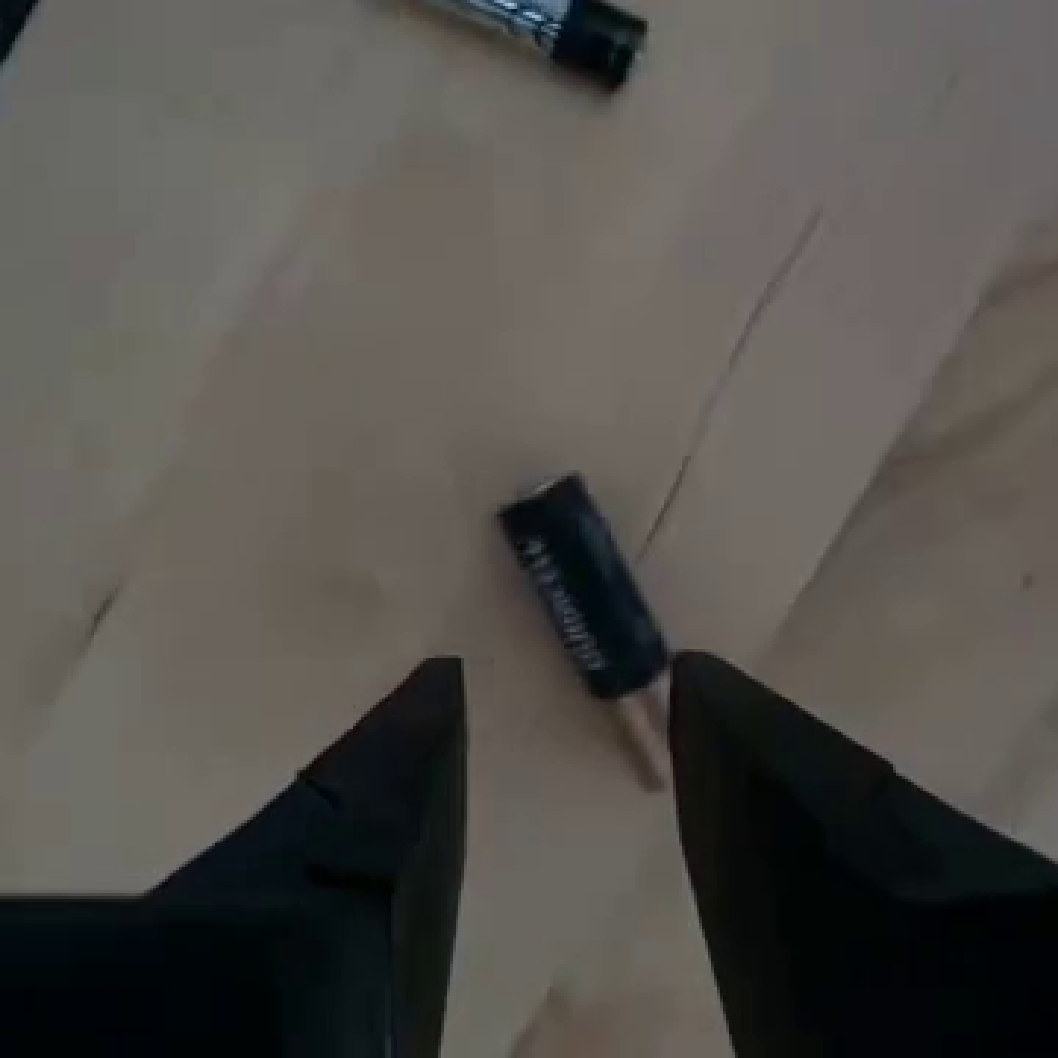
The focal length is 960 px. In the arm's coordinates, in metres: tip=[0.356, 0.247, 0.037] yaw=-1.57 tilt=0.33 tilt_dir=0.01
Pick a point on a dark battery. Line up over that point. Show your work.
Dark battery: at (553, 527)
Where the gripper would land: (521, 645)
Error right in the image ≈ 0.004 m
Error up in the image ≈ 0.019 m
Image right, in the arm's axes = (cos(yaw), sin(yaw)) = (cos(-1.57), sin(-1.57)) = (0.001, -1.000)
Image up, in the arm's axes = (-sin(yaw), cos(yaw)) = (1.000, 0.001)
Move = error right × image right + error up × image up = 0.004 × (0.001, -1.000) + 0.019 × (1.000, 0.001) = (0.019, -0.004) m
New position = tip + move = (0.356, 0.247) + (0.019, -0.004) = (0.375, 0.243) m
Distance to move = √(0.019² + (-0.004)²) = 0.019 m
Lined up before moving (within 0.02 m)? 0.019 < 0.02, so yes
